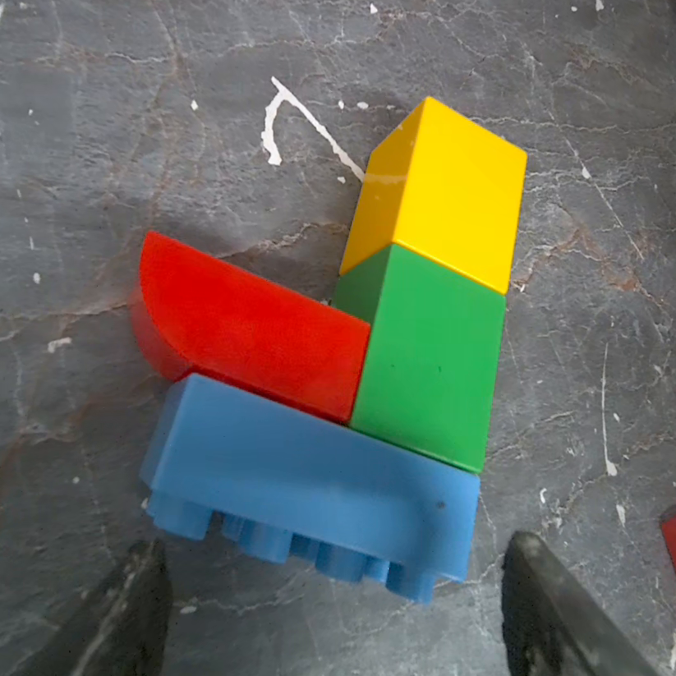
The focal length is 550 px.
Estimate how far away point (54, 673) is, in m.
0.07
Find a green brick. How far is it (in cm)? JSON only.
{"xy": [427, 385], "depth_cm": 11.7}
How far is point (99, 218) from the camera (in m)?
0.13
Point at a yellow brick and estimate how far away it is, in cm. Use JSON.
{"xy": [443, 177], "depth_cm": 13.2}
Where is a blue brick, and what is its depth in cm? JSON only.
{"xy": [317, 492], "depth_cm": 10.2}
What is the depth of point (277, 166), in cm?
15.0
